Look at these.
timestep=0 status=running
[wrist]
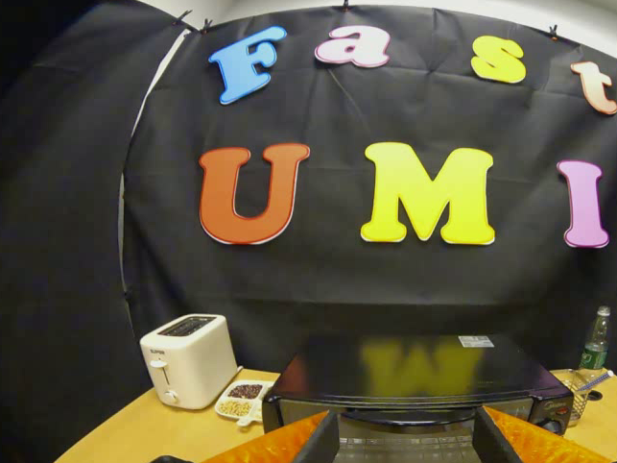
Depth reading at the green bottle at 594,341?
355 mm
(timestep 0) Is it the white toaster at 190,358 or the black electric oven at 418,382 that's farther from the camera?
the white toaster
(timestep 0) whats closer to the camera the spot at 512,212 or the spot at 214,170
the spot at 512,212
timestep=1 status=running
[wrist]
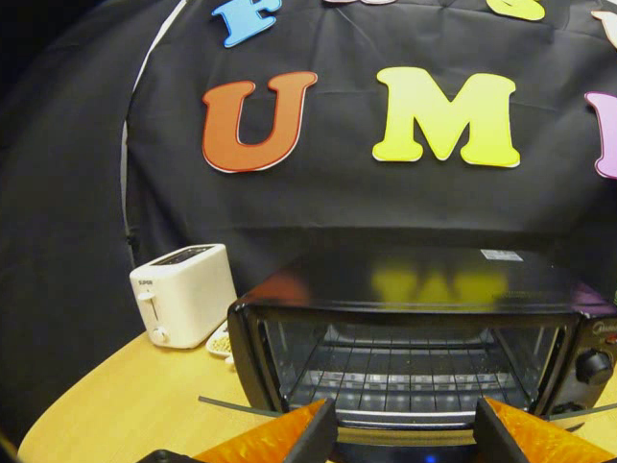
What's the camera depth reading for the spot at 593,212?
475 mm
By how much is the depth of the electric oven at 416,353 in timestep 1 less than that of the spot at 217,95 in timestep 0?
518 mm
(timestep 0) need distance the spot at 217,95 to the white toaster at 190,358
802 mm
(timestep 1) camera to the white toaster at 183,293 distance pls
462 mm
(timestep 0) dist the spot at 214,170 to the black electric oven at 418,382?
746 mm
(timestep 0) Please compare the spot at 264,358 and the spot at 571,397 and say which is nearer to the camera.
the spot at 571,397
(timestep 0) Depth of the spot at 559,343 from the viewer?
534 mm
